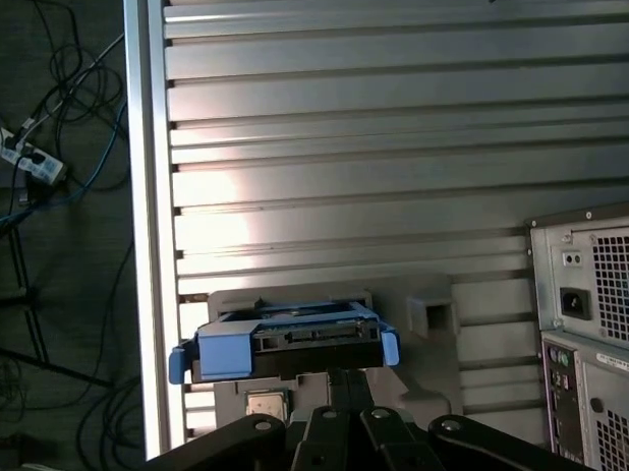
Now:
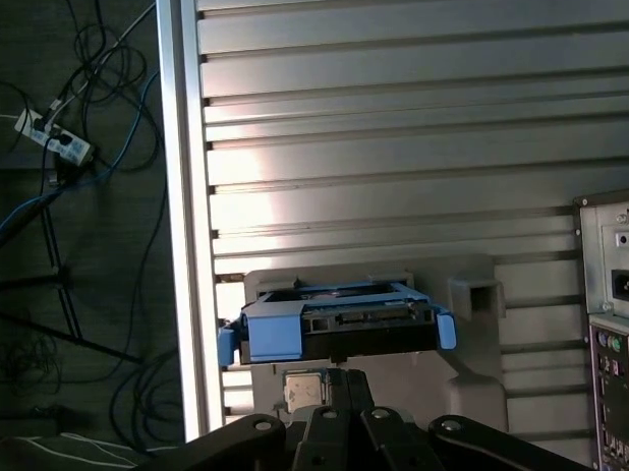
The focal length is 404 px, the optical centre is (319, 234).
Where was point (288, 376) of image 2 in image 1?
[250, 396]
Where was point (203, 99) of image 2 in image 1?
[169, 122]
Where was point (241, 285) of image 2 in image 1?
[205, 305]
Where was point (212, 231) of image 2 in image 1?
[176, 251]
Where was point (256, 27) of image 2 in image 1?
[223, 55]
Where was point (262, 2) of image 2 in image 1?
[228, 31]
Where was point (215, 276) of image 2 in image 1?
[179, 296]
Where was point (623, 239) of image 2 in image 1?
[569, 258]
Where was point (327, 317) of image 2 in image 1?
[277, 336]
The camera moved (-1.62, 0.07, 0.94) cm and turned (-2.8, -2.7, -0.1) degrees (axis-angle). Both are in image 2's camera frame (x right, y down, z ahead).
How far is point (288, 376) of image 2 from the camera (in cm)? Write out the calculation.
Same point in image 1: (250, 396)
Lens distortion: small
Without the rotation = (250, 396) rotated by (2.8, 2.7, 0.1) degrees = (270, 372)
Disparity in x = 270 - 288 = -18 px
Pixels from centre = 270 - 319 = -49 px
Depth = (focal length · move right - pixels from centre · move ahead) / disparity = (404 · (-1.62) - (-49) · 0.94) / (-18) = (-654.48 - (-46.06)) / (-18) = -608.42 / (-18) = 33.8 cm
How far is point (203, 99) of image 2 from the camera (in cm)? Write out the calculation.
Same point in image 1: (169, 122)
Lens distortion: small
Without the rotation = (169, 122) rotated by (2.8, 2.7, 0.1) degrees = (188, 102)
Disparity in x = 188 - 203 = -15 px
Pixels from centre = 188 - 319 = -131 px
Depth = (focal length · move right - pixels from centre · move ahead) / disparity = (404 · (-1.62) - (-131) · 0.94) / (-15) = (-654.48 - (-123.14)) / (-15) = -531.34 / (-15) = 35.4 cm
